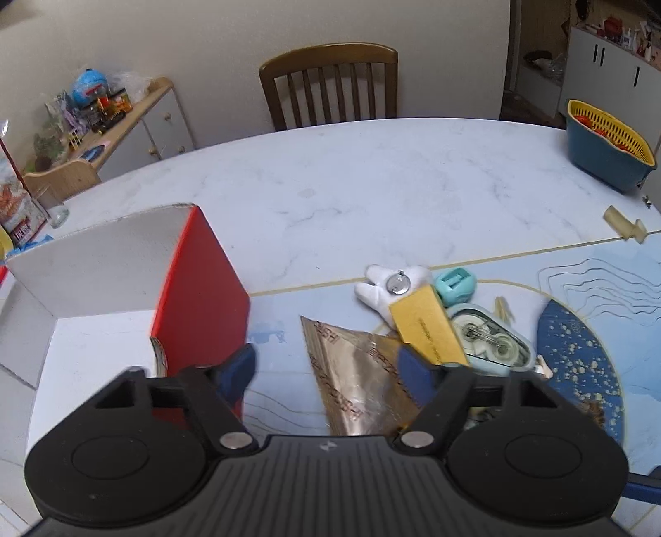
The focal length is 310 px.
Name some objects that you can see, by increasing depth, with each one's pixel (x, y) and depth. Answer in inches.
- yellow box: [421, 319], 7.0 in
- teal plastic sharpener: [455, 286], 8.8 in
- white plush toy: [387, 286], 8.9 in
- red and white box: [156, 291], 9.7 in
- white wooden cabinet: [162, 132], 31.0 in
- wooden chair: [317, 57], 31.9 in

